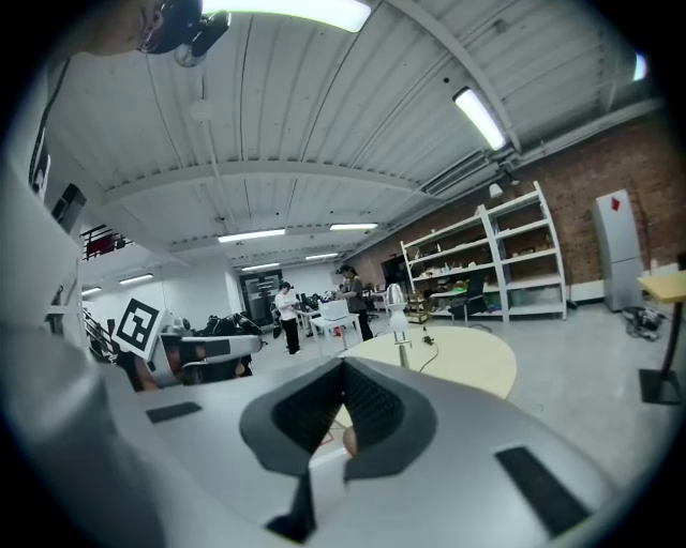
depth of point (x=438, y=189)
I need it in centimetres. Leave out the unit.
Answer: 257.1
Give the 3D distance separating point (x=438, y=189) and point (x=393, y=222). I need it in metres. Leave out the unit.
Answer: 1.997
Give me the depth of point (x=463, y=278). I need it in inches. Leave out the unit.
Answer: 117.3
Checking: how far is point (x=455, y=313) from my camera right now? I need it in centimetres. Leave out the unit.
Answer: 220.1
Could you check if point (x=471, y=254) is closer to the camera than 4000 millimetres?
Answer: Yes
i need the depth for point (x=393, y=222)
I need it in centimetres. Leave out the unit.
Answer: 454.4
